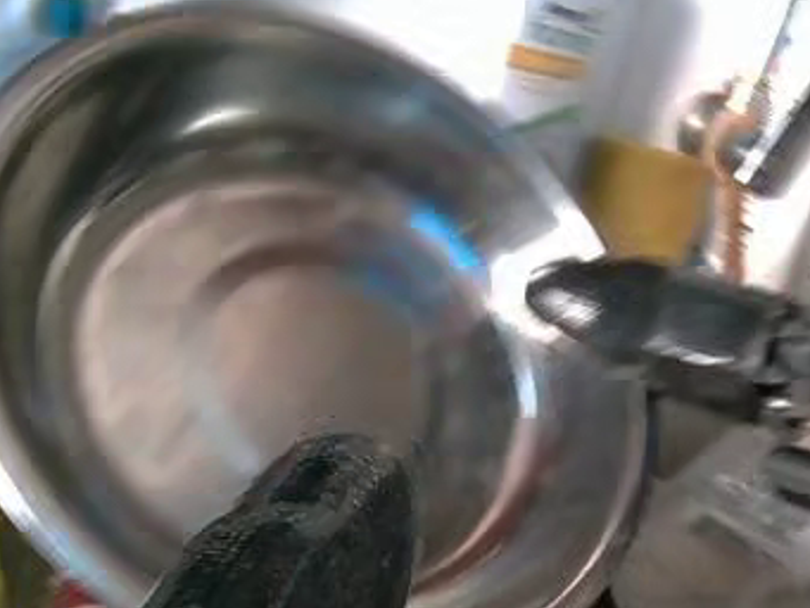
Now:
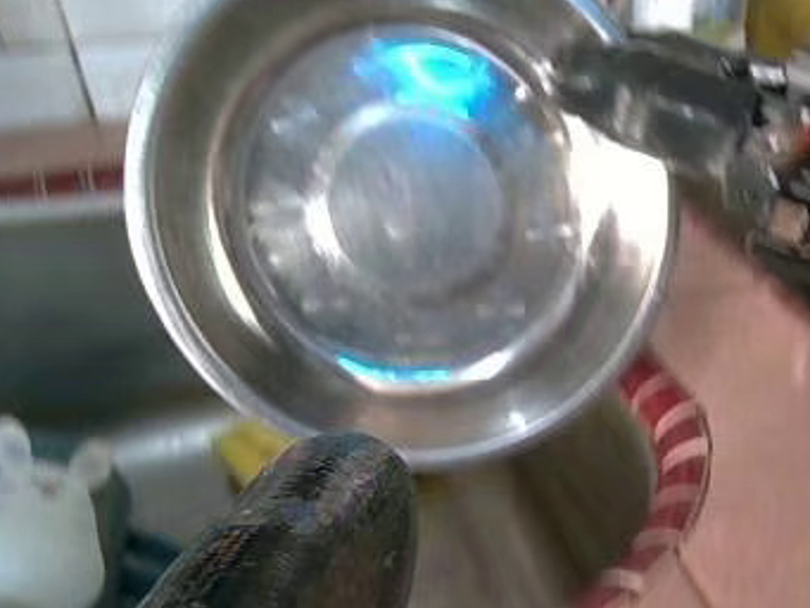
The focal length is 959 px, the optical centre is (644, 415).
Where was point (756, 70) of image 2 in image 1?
moved
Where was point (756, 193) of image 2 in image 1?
moved
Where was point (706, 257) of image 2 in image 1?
hidden
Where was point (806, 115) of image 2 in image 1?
moved
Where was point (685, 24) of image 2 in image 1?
hidden
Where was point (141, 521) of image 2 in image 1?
out of view
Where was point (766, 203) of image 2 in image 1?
moved
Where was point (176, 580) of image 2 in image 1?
on the gripper
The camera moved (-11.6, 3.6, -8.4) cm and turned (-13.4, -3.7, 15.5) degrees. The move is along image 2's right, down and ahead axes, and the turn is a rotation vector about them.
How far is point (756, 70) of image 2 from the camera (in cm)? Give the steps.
In image 1: it moved, so can't triangulate
Estimated depth ≈ 24.1 cm
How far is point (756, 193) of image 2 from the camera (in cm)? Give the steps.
In image 1: it moved, so can't triangulate
Estimated depth ≈ 23.9 cm
